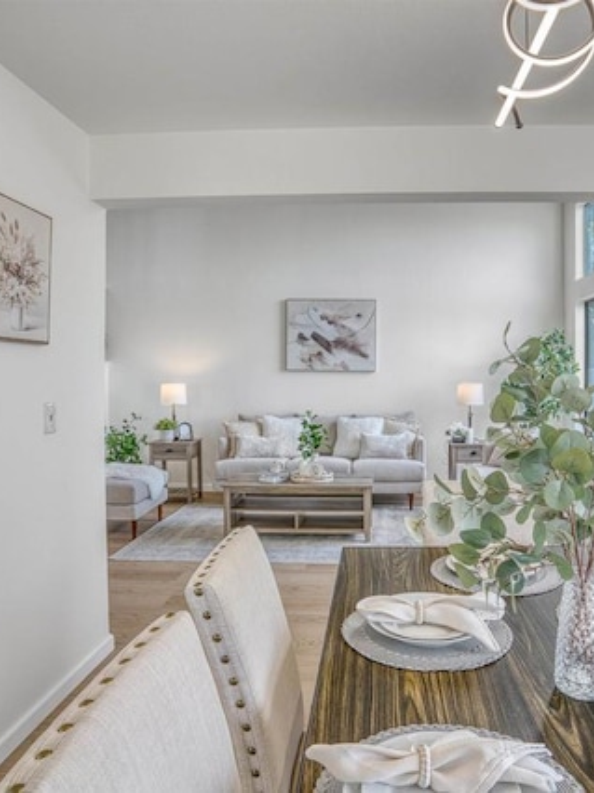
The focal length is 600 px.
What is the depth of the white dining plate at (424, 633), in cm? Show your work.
Opposite edges: (369, 630), (470, 638)
Actual span ≈ 19.4 cm
Span in pixels = √((470 − 369)² + (638 − 630)²) = 101 px
Depth = focal length × actual span / span in pixels = 600 × 19.4 / 101 = 115.2 cm
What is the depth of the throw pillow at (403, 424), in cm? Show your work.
Opposite edges: (384, 423), (418, 425)
Actual span ≈ 34.5 cm
Span in pixels = √((418 − 384)² + (425 − 423)²) = 34 px
Depth = focal length × actual span / span in pixels = 600 × 34.5 / 34 = 608.8 cm
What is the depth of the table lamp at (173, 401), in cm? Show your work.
Opposite edges: (174, 382), (174, 421)
Actual span ≈ 38.5 cm
Span in pixels = 421 − 382 = 39 px
Depth = focal length × actual span / span in pixels = 600 × 38.5 / 39 = 592.3 cm
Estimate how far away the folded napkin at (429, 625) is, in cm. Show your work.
Opposite edges: (357, 603), (501, 618)
Actual span ≈ 29.3 cm
Span in pixels = √((501 − 357)² + (618 − 603)²) = 145 px
Depth = focal length × actual span / span in pixels = 600 × 29.3 / 145 = 121.2 cm
